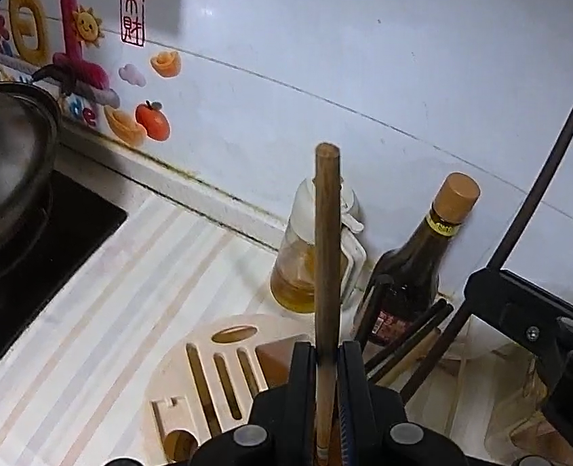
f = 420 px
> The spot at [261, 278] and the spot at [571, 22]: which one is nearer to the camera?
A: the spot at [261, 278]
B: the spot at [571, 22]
B
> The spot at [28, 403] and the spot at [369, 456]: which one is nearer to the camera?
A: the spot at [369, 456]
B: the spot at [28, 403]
A
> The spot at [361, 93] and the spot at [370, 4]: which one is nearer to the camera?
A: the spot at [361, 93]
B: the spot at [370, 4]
B
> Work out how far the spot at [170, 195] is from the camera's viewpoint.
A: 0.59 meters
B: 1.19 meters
A
